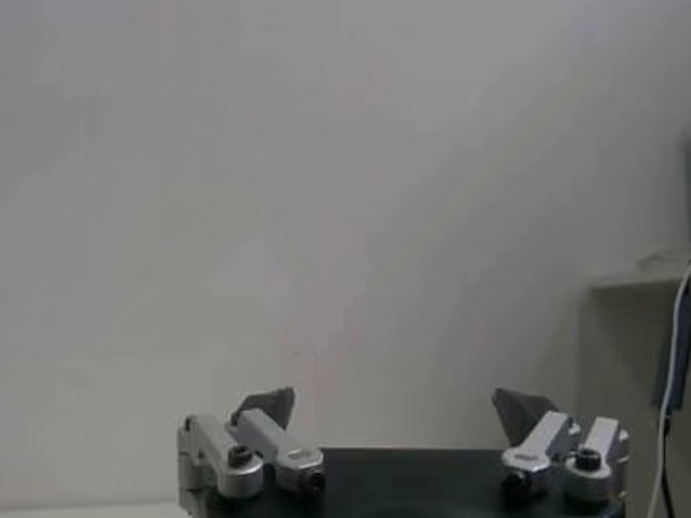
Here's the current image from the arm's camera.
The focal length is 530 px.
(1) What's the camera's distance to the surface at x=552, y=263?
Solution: 76.5 cm
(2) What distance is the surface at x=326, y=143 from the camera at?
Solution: 70.8 cm
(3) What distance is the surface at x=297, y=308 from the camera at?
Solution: 67.7 cm
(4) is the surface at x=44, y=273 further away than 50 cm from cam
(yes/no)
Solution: yes
